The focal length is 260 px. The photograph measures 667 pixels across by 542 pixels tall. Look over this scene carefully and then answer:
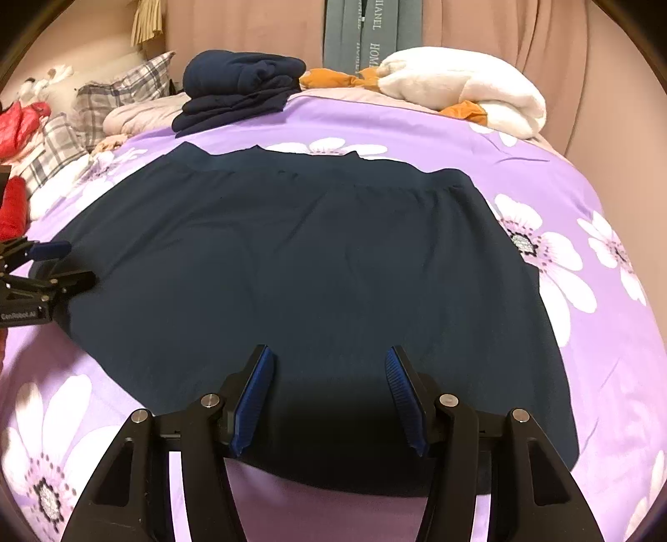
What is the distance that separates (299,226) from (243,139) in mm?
361

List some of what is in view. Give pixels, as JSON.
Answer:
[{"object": "plaid pillow", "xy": [125, 89]}]

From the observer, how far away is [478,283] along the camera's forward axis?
0.158 meters

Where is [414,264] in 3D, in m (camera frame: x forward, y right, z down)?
(0.170, 0.056, -0.015)

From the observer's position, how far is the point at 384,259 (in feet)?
0.571

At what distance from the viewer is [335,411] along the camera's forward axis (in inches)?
4.29

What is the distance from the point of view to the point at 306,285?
0.526 ft

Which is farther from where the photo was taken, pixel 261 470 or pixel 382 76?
pixel 382 76

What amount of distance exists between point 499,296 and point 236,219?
214mm

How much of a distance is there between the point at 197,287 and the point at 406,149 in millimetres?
414

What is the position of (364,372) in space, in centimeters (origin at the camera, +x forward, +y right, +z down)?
(12.3, 1.6, 4.4)

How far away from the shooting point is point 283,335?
136mm

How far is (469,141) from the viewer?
0.421 meters

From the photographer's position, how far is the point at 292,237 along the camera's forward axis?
0.625ft

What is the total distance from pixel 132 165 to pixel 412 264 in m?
0.573

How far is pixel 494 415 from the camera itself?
6.8 centimetres

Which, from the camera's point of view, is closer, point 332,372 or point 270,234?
point 332,372
